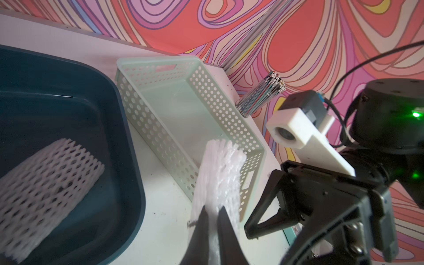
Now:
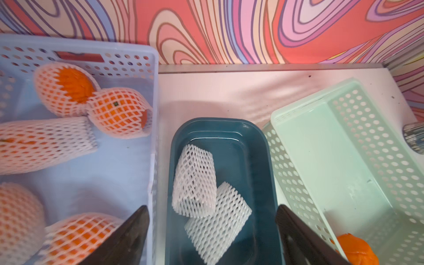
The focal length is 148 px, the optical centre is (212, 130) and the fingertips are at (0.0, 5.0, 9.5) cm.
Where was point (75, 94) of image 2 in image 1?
out of view
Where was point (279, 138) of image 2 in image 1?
[131, 85]
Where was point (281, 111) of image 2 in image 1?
[128, 60]
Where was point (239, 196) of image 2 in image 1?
[77, 148]
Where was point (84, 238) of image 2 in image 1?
out of view
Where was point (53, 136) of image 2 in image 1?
out of view
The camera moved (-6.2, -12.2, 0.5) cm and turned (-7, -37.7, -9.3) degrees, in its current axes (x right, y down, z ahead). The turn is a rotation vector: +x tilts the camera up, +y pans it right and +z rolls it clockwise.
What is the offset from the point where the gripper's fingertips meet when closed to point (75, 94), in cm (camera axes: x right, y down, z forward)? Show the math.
In image 1: out of view, so can't triangulate
Estimated depth ≈ 22.6 cm
Right of the camera ≈ -21.0 cm
Down from the camera ≈ -5.1 cm
Offset = (right, down, depth) - fingertips = (-21.0, -5.1, 22.6) - (0.0, 5.0, 9.5) = (-21.0, -10.1, 13.1) cm
Between the fingers? no
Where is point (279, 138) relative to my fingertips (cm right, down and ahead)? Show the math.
In image 1: (131, 85)
Lens distortion: small
With the camera's turn undone = (131, 85) rotated by (7, 37.7, 9.3) degrees = (243, 66)
Disparity in y = 66 - 138 = -72 px
Pixels from centre = 66 - 130 = -64 px
Depth = (focal length · move down - pixels from centre · move ahead) / disparity = (148 · (-12.2) - (-64) · 0.5) / (-72) = (-1805.6 - (-32)) / (-72) = -1773.6 / (-72) = 24.6 cm
Right of the camera = (x - centre x) · depth / focal length = (279 - 212) · 24.6 / 148 = 11.1 cm
Down from the camera = (y - centre y) · depth / focal length = (138 - 130) · 24.6 / 148 = 1.3 cm
Offset = (right, down, depth) - fingertips = (11.1, 1.3, 24.6) - (0.0, 5.0, 9.5) = (11.1, -3.7, 15.1) cm
Between the fingers? no
